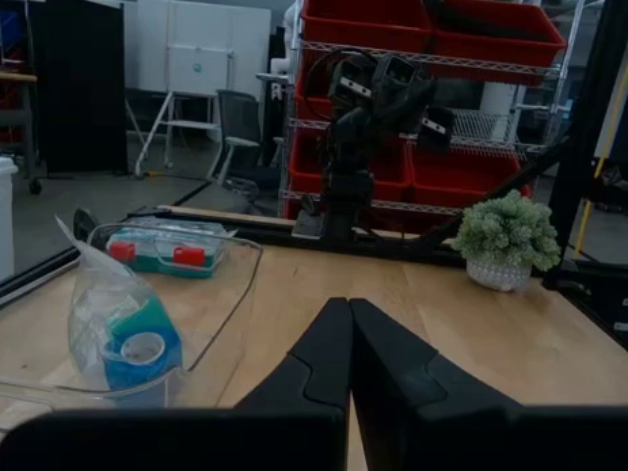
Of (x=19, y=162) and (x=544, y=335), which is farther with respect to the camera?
(x=19, y=162)

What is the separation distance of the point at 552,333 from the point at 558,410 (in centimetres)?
60.3

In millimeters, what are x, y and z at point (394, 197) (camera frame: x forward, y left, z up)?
(2147, -389, 185)

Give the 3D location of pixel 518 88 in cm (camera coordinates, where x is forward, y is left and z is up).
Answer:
(243.3, -113.3, 81.1)

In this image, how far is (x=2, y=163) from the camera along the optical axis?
2.044m

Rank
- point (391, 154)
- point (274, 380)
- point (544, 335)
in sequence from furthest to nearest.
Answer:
1. point (391, 154)
2. point (544, 335)
3. point (274, 380)

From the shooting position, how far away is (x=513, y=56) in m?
1.954

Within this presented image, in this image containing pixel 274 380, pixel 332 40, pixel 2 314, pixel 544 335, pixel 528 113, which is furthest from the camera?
pixel 528 113

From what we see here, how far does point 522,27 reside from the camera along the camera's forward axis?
2.060 m

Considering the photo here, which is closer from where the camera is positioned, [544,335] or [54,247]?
[544,335]

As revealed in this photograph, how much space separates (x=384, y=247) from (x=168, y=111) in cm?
519.3

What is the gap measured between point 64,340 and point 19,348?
0.124ft

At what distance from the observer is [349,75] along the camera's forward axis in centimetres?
57.5

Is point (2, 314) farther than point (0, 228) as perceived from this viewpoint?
No

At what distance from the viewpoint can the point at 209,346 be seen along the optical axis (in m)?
0.418

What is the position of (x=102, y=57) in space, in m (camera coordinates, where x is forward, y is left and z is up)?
(4.602, 2.227, 1.869)

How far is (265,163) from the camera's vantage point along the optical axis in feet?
11.345

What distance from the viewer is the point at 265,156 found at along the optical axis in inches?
136.02

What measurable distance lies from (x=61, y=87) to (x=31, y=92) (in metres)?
0.326

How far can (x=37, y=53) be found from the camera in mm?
4232

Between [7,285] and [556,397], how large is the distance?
602 millimetres

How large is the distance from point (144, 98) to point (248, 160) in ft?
9.096

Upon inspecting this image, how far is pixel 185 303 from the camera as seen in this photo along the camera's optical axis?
1.757ft
